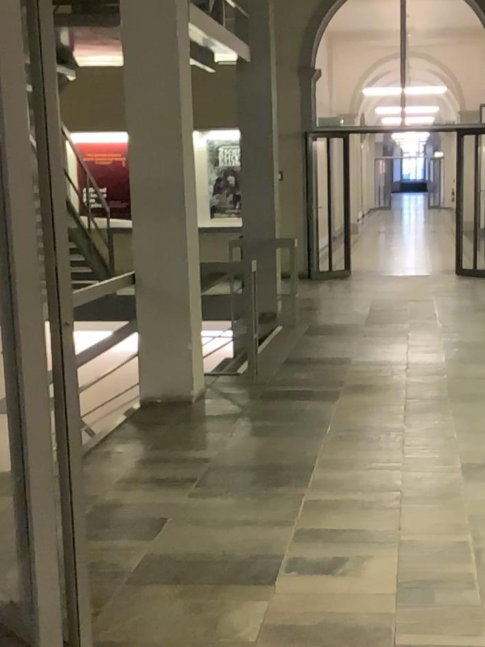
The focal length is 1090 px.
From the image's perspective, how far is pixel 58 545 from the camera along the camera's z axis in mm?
3148

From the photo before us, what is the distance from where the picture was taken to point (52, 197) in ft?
10.4

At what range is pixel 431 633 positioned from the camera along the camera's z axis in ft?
11.6

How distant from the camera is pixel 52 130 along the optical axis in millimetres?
3139

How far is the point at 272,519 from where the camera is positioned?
4.77 m

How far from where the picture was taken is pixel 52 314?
3169 mm

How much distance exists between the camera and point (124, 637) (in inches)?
142

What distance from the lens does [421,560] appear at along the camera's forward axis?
13.8 feet
